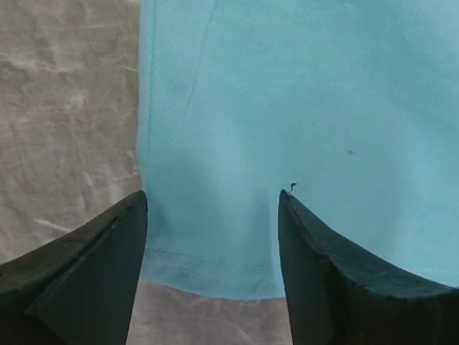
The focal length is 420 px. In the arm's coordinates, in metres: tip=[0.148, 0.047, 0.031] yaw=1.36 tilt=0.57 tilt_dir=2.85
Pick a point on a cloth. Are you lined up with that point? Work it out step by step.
Cloth: at (351, 50)
Where the gripper would land: (209, 177)
Error right in the image ≈ 0.056 m
Error up in the image ≈ 0.051 m
Image right, in the arm's axes = (cos(yaw), sin(yaw)) = (cos(1.36), sin(1.36)) = (0.209, 0.978)
Image up, in the arm's axes = (-sin(yaw), cos(yaw)) = (-0.978, 0.209)
Move = error right * image right + error up * image up = 0.056 * (0.209, 0.978) + 0.051 * (-0.978, 0.209) = (-0.038, 0.065) m
Goal = tip + move = (0.148, 0.047) + (-0.038, 0.065) = (0.110, 0.112) m
Length of the move = sqrt((-0.038)^2 + 0.065^2) = 0.075 m
Lined up (within 0.02 m)? 0.075 >= 0.02, so no
